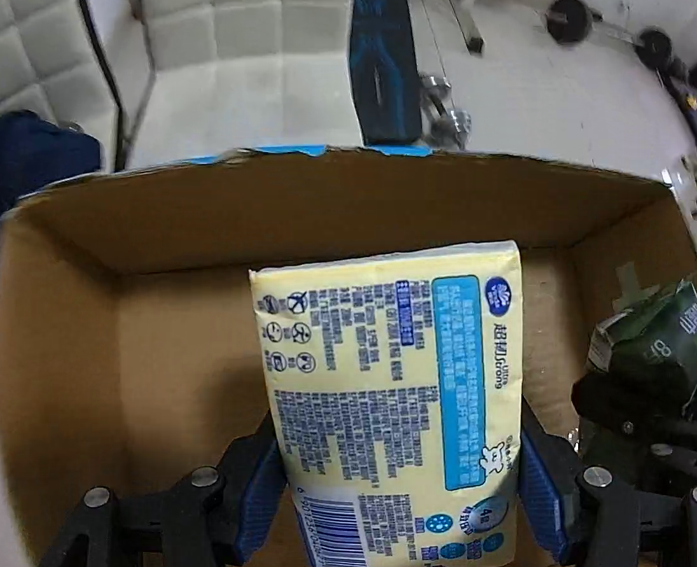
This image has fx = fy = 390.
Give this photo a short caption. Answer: A gripper holds a pale yellow pack over an open cardboard box.
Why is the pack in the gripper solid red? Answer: It isn't red; it's pale yellow with blue printing.
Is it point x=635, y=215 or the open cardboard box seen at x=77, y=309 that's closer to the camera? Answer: The open cardboard box seen at x=77, y=309.
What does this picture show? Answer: Black gripper fingers hold a pale yellow pack with blue printing above a cardboard box, with a green package at the right and white padded seating and dumbbells in the background.
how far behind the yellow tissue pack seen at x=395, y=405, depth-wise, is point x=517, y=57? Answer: Just about 1300 millimeters.
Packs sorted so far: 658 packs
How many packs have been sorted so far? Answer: 658 packs
